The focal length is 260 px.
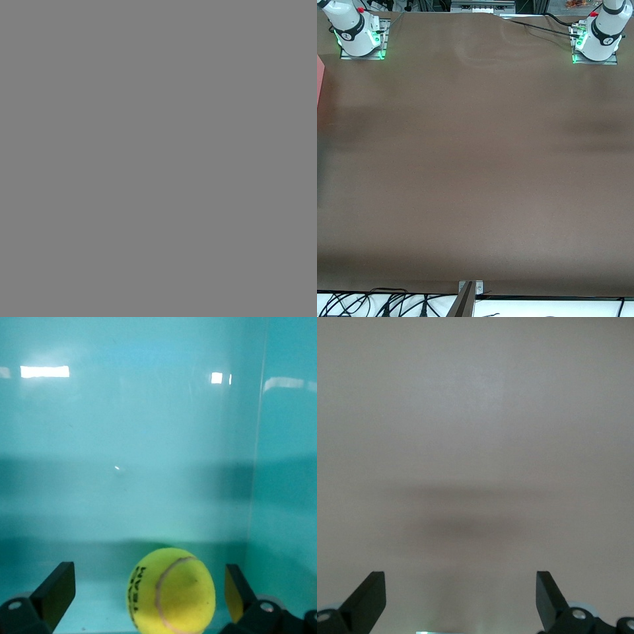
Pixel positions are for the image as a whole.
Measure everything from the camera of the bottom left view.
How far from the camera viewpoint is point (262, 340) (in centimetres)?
18.5

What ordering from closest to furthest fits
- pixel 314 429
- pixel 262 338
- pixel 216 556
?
pixel 314 429, pixel 262 338, pixel 216 556

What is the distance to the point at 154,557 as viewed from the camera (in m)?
0.185

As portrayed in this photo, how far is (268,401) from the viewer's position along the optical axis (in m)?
0.187

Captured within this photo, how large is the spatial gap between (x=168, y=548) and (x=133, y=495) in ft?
0.163

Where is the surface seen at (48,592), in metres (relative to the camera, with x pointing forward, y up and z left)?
(0.119, -0.054, 0.051)

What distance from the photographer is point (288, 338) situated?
0.539 ft

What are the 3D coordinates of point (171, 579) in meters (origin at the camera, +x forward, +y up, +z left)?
(0.168, -0.069, -0.009)

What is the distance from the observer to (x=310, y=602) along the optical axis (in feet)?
0.487

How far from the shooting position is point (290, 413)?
0.164 m

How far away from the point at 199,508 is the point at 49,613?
127 millimetres

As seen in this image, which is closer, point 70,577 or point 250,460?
point 70,577

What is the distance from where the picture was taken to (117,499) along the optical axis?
203mm

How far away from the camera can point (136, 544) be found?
21.1cm

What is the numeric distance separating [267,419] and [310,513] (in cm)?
7.6

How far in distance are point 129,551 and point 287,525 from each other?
12.3cm
